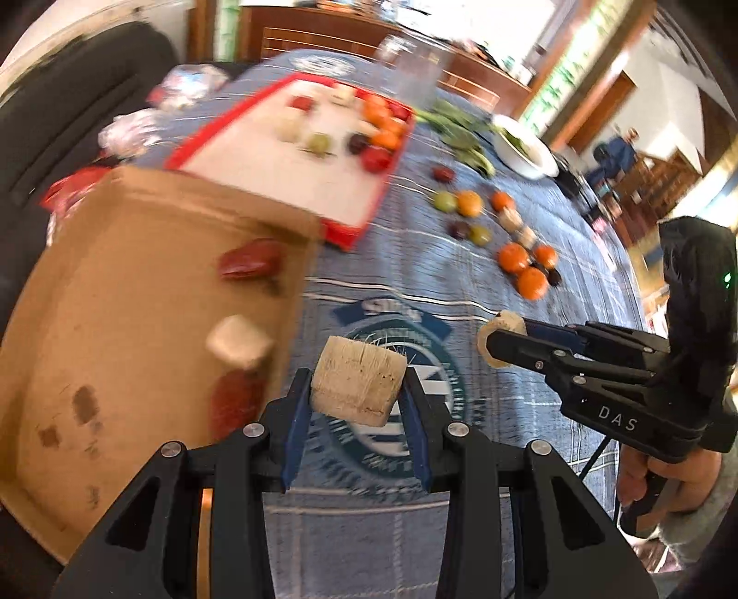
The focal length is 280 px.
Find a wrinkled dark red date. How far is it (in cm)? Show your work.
Position in the image: (257, 258)
Endpoints: (249, 242), (251, 278)
Apparent span = √((251 - 249)² + (278 - 242)²) = 36 px
True span ≈ 2.5 cm
Depth = focal length · true span / apparent span = 280 · 2.5 / 36 = 19.4 cm
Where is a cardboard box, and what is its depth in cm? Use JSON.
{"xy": [139, 394], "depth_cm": 13.8}
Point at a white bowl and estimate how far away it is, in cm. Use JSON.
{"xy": [542, 165], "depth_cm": 40.6}
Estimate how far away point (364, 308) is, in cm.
22.1
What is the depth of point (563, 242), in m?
0.368
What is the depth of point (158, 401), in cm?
14.1
